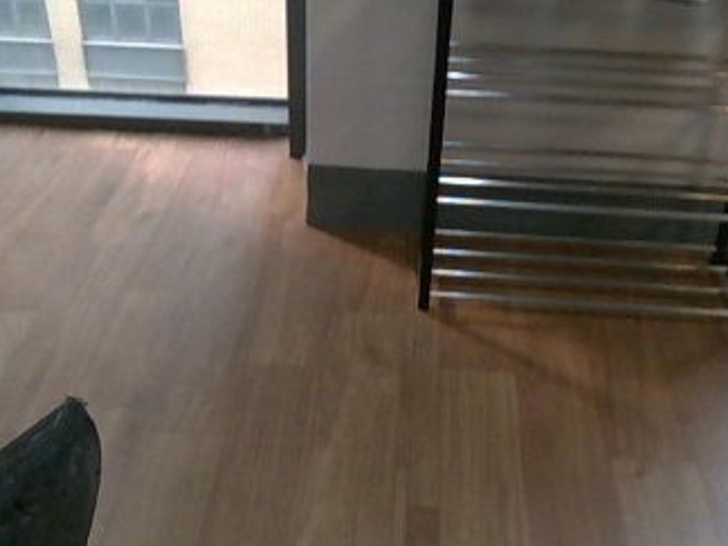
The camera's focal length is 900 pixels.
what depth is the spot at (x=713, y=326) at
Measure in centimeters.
121.7 cm from the camera.
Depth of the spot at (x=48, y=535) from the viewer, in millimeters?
88 mm or so.
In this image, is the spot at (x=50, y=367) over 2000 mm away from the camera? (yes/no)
No
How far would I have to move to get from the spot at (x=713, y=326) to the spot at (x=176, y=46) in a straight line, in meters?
Straight line: 1.139 m.
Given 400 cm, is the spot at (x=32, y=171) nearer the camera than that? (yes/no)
Yes
